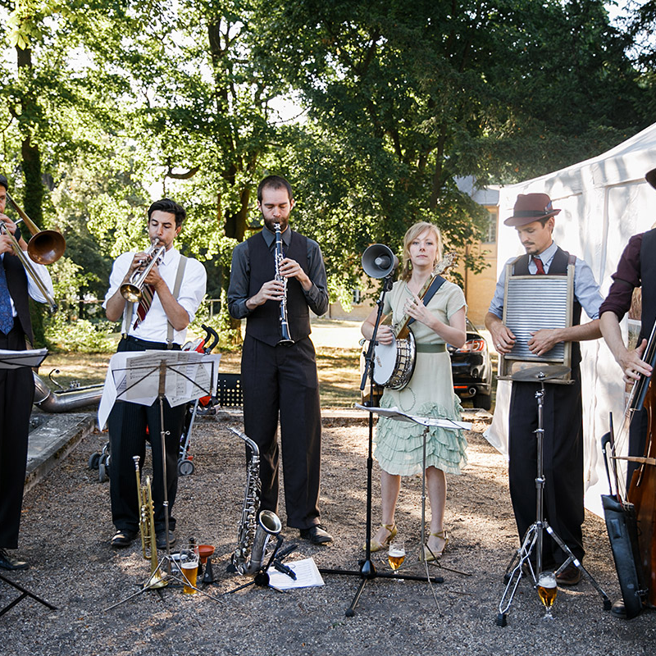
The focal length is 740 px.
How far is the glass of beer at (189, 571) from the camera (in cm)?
392.2
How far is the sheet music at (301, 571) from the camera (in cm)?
412.5
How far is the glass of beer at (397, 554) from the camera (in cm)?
398.6
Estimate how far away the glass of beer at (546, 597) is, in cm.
352.0
